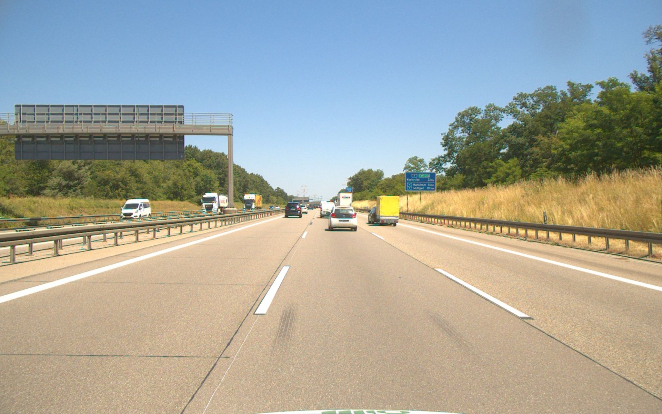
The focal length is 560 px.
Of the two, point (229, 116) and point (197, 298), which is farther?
point (229, 116)

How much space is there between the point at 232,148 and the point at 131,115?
30.8 feet

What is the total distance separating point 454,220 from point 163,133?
25897 millimetres

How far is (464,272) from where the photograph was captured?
492 inches

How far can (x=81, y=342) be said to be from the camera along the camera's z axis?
587 cm

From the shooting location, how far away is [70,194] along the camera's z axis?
79.9m

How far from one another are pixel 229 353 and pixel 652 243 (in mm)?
17636

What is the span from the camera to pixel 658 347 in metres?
6.05

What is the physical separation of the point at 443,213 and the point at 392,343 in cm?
4951

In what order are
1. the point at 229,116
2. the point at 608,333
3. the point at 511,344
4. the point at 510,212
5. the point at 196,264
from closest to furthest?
the point at 511,344
the point at 608,333
the point at 196,264
the point at 510,212
the point at 229,116

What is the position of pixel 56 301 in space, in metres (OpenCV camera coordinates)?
(-4.18, 1.38, 8.31)

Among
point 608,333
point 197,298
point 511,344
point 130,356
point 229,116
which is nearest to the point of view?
point 130,356

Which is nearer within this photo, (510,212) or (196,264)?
(196,264)

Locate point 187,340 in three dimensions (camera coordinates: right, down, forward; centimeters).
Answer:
(-163, 142, 605)

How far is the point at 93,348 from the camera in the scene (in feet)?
18.5

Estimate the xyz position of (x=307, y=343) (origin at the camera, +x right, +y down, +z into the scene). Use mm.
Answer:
(-309, 1432, 5980)

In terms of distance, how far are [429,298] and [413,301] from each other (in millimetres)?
313

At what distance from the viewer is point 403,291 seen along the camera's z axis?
975 centimetres

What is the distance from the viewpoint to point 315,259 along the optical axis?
15.1 m

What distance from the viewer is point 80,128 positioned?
47019 millimetres

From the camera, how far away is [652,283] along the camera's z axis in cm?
1166

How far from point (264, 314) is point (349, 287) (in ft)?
9.24

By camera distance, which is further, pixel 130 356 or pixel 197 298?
pixel 197 298
